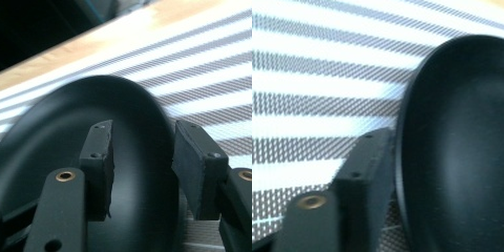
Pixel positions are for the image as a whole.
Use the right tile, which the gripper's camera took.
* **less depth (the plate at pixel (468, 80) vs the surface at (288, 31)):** The surface at (288, 31)
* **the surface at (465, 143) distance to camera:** 17.6 centimetres
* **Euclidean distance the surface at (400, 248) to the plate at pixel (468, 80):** 11.4 centimetres
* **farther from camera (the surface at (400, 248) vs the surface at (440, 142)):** The surface at (440, 142)
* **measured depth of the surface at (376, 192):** 8.0 centimetres
